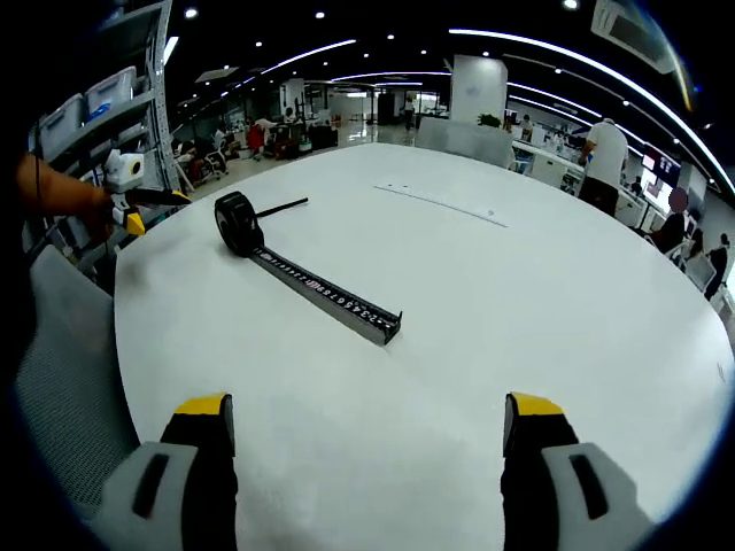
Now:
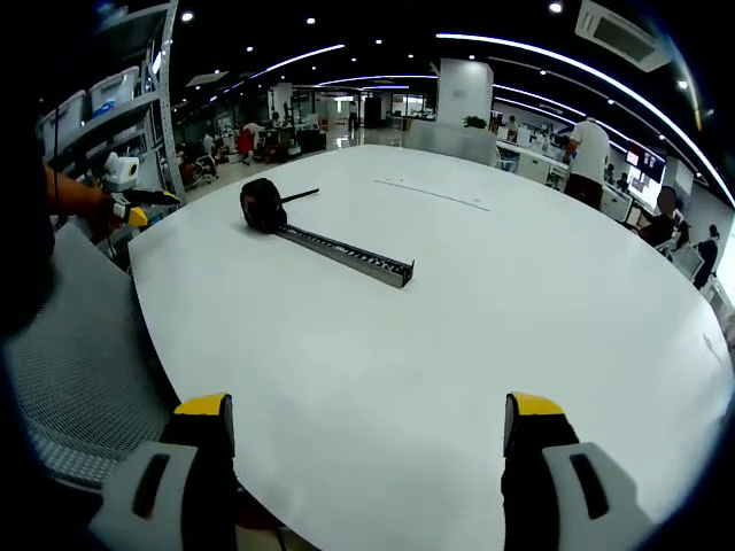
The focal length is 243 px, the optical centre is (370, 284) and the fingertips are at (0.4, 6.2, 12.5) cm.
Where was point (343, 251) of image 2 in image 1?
[318, 289]
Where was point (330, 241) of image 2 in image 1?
[305, 273]
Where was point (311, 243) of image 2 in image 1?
[285, 274]
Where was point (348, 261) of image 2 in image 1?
[321, 302]
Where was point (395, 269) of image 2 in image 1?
[379, 318]
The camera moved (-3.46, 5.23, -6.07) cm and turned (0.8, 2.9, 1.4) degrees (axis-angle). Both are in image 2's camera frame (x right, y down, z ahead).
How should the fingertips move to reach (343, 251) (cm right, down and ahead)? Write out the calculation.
Same point in image 1: (318, 289)
Lens distortion: small
With the camera's turn undone = (318, 289) rotated by (-0.8, -2.9, -1.4) degrees = (305, 294)
Parallax in y = 294 - 251 = 43 px
Pixels from centre = 294 - 284 = 10 px
Depth = (focal length * move down - pixels from centre * move ahead) / parallax = (243 * 5.23 - 10 * (-6.07)) / 43 = (1270.89 - (-60.7)) / 43 = 1331.59 / 43 = 31.0 cm
Right of the camera = (x - centre x) * depth / focal length = (343 - 370) * 31.0 / 243 = -3.4 cm
Down from the camera = (y - centre y) * depth / focal length = (251 - 284) * 31.0 / 243 = -4.2 cm
From the fingertips = (right, down, depth) - fingertips = (-3.4, -4.2, 31.0) - (0.4, 6.2, 12.5) = (-3.8, -10.4, 18.5) cm
If I closed now, would that point be between the fingertips? no
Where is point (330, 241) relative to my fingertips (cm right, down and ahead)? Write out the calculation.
Same point in image 1: (305, 273)
Lens distortion: small
With the camera's turn undone = (305, 273) rotated by (-0.8, -2.9, -1.4) degrees = (291, 278)
Parallax in x = 291 - 330 = -39 px
Pixels from centre = 291 - 370 = -79 px
Depth = (focal length * move right - pixels from centre * move ahead) / parallax = (243 * (-3.46) - (-79) * (-6.07)) / (-39) = (-840.78 - 479.53) / (-39) = -1320.31 / (-39) = 33.9 cm
Right of the camera ~ -5.8 cm
Down from the camera ~ -6.0 cm
From the fingertips = (right, down, depth) - fingertips = (-5.8, -6.0, 33.9) - (0.4, 6.2, 12.5) = (-6.2, -12.2, 21.4) cm
If I closed now, would that point be between the fingertips? no
